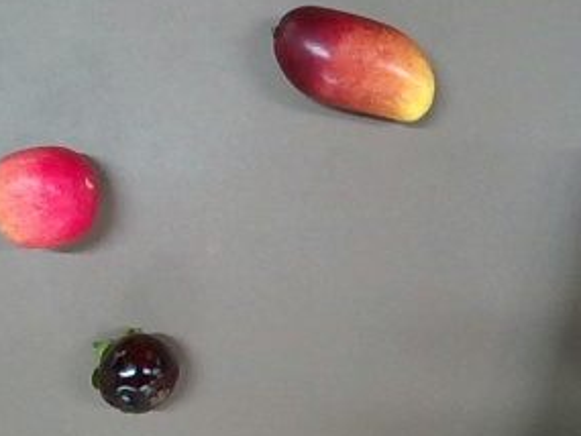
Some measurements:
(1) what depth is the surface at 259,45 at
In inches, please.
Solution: 24.3 inches
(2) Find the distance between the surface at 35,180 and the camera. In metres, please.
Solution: 0.548 metres
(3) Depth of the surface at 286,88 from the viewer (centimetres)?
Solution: 61.6 centimetres
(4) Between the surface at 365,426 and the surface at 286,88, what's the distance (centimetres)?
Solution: 27.2 centimetres
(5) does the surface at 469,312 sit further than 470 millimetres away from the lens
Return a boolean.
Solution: True
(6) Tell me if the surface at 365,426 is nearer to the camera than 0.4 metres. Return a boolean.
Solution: False
